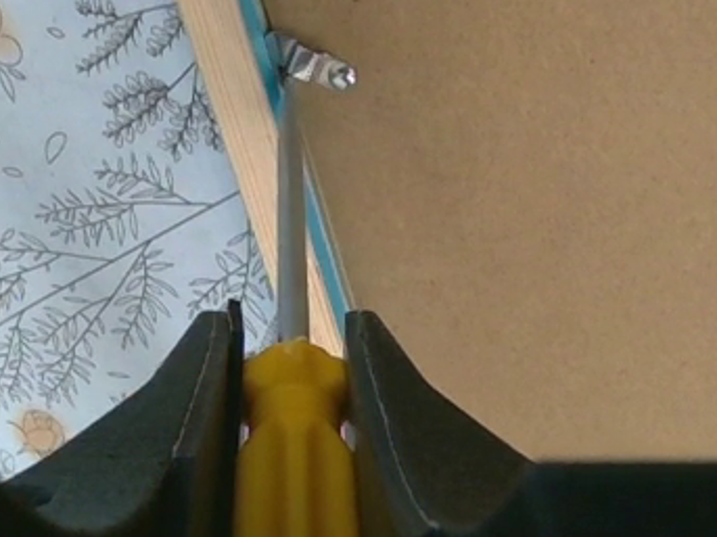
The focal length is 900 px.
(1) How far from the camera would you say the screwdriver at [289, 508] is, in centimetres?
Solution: Around 9.9 centimetres.
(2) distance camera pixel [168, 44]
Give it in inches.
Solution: Close to 8.7 inches.
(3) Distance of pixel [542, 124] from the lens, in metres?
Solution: Depth: 0.202 metres.
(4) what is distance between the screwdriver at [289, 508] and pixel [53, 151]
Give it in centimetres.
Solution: They're about 17.7 centimetres apart.
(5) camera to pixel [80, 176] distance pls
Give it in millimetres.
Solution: About 249 millimetres from the camera.
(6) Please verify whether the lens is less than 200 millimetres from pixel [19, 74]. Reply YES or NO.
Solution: NO
